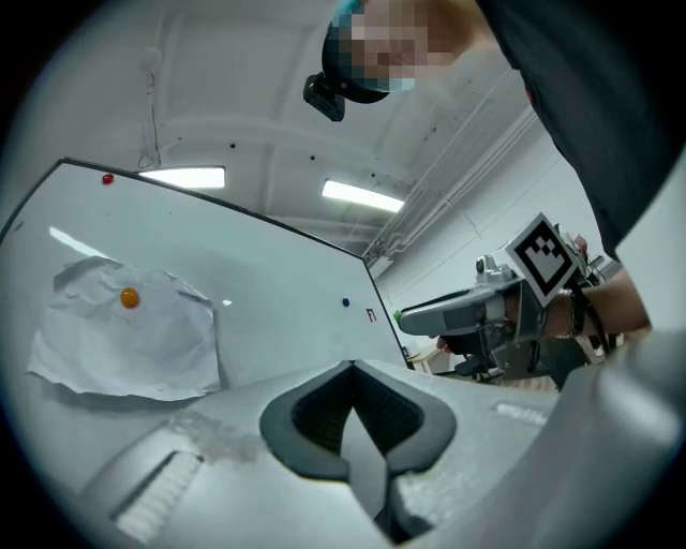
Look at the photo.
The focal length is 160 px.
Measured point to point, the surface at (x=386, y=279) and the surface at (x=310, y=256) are 3.75 m apart.
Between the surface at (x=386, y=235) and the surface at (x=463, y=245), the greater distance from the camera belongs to the surface at (x=386, y=235).
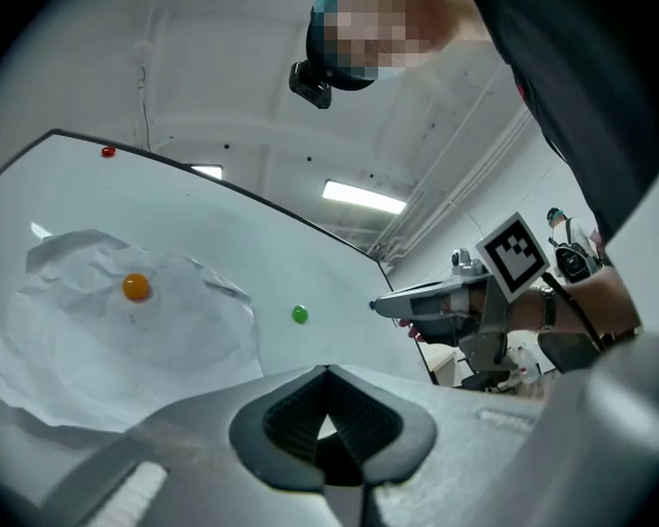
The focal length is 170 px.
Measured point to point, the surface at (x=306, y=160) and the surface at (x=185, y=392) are 2.64 m apart.
